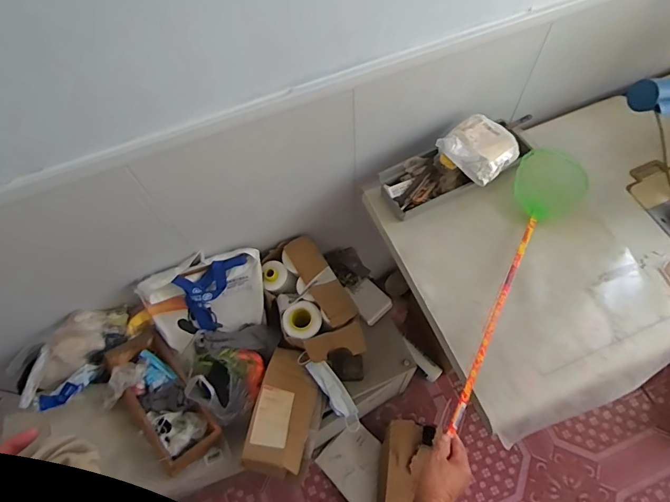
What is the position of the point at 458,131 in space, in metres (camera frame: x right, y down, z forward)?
(0.247, -0.240, 0.838)

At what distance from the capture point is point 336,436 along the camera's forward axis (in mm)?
1340

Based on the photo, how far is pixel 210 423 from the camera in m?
0.954

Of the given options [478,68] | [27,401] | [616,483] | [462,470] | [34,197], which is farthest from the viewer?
[616,483]

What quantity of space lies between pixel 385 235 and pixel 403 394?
30.30 inches

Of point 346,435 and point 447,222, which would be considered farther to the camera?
point 346,435

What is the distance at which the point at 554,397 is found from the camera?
2.345ft

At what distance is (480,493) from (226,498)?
776 mm

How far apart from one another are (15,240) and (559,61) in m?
1.122

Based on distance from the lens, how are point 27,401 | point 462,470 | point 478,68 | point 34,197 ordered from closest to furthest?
point 462,470
point 34,197
point 478,68
point 27,401

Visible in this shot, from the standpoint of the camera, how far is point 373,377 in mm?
1071

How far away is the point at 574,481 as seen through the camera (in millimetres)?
1249

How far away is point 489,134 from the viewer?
835 mm

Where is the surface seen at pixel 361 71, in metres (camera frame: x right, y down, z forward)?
(0.045, -0.303, 0.710)

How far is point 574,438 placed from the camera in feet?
4.252

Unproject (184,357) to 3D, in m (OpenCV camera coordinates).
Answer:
(-0.374, 0.265, 1.041)

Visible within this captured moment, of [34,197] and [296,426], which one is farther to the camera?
[296,426]

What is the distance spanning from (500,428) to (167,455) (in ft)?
2.200

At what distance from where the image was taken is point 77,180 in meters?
0.688

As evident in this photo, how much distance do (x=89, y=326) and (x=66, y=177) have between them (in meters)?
0.456

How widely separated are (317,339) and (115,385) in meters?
0.463

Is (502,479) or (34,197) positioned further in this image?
(502,479)

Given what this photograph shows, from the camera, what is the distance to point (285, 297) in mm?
1014
